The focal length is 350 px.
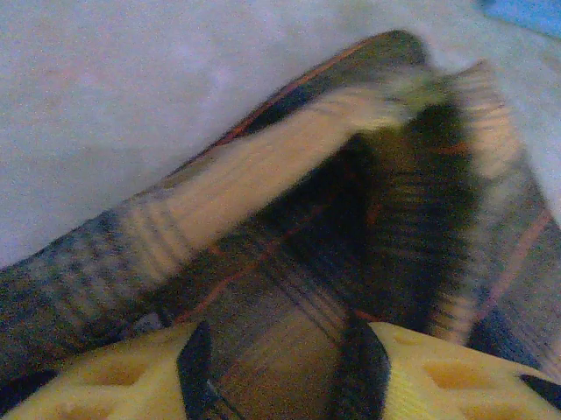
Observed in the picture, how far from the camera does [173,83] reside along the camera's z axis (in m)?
0.114

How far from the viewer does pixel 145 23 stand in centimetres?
10.8

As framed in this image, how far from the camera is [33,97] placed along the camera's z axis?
0.096m

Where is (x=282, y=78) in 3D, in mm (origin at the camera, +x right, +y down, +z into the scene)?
(1, -51, 132)

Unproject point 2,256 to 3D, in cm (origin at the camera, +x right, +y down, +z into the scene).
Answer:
(-7.8, 1.3, 9.5)

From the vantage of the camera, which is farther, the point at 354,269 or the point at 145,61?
the point at 354,269

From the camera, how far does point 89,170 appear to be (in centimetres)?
10.4

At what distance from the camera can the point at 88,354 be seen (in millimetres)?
69

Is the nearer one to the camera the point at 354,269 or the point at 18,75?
the point at 18,75

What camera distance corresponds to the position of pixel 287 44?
132 millimetres

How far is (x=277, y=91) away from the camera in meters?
0.130

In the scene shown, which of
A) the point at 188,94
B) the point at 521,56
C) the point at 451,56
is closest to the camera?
the point at 188,94

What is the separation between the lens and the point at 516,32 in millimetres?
203

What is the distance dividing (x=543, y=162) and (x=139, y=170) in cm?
24.9

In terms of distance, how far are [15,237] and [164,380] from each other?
6.5 centimetres

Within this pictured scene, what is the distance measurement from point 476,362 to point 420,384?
14mm

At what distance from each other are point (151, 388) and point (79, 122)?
8.0cm
